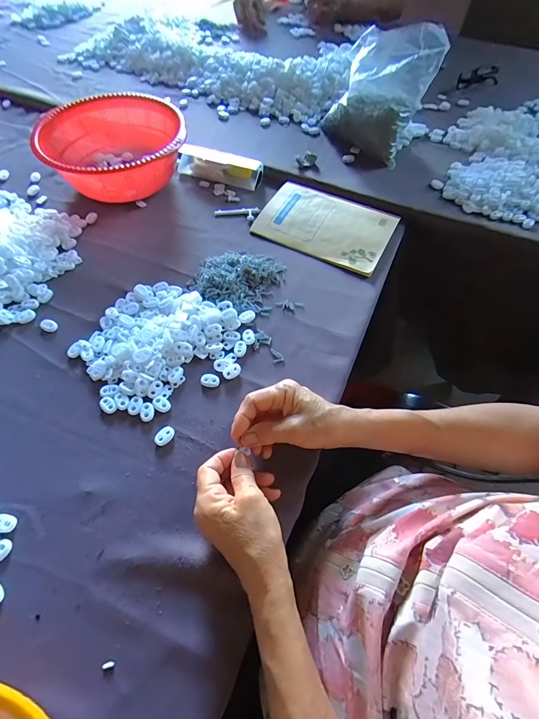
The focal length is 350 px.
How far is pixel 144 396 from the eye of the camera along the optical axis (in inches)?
15.97

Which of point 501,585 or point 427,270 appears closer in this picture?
point 501,585

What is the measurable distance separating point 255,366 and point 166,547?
0.703ft

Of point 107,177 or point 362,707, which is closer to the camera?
point 362,707

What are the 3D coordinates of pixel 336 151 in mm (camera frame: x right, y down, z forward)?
(132, -411, 683)

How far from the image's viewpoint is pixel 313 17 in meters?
1.03

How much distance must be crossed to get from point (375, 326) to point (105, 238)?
0.61 meters

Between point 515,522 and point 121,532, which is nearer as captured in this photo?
point 515,522

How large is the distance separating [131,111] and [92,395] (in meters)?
0.56

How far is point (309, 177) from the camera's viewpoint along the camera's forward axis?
0.63 m

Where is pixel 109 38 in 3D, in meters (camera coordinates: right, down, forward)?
(-0.422, -0.846, 0.913)

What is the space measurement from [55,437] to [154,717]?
268 millimetres

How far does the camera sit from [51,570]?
31.9 cm

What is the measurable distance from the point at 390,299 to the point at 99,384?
2.017ft

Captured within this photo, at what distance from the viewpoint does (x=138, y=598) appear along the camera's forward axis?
0.31 m

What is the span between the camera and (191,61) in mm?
850

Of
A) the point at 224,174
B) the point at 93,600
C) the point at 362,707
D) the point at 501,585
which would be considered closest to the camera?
the point at 501,585

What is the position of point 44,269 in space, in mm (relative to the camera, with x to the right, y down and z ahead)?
(-329, -132, 505)

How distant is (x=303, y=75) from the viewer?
76.6 cm

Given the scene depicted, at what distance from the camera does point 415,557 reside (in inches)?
10.85

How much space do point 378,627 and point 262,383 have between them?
25.4 centimetres

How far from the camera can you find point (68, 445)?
0.38m

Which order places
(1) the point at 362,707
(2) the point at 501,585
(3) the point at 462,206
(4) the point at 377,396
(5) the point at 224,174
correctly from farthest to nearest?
(4) the point at 377,396 > (5) the point at 224,174 > (3) the point at 462,206 > (1) the point at 362,707 > (2) the point at 501,585
